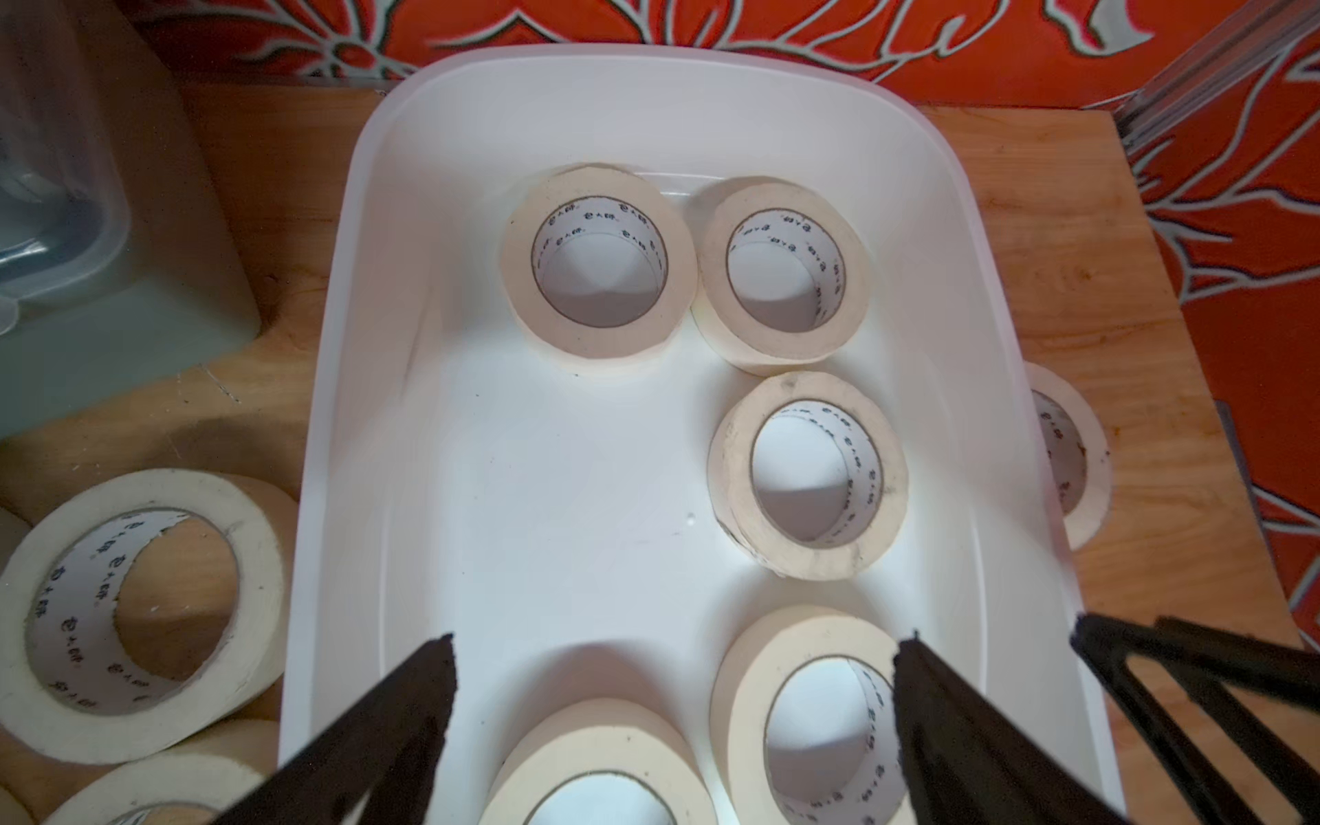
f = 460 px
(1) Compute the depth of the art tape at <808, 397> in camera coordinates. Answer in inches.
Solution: 11 in
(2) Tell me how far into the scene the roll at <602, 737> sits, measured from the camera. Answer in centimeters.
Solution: 22 cm
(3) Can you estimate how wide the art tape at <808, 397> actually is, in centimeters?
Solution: 11 cm
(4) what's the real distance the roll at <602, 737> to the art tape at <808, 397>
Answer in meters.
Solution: 0.20 m
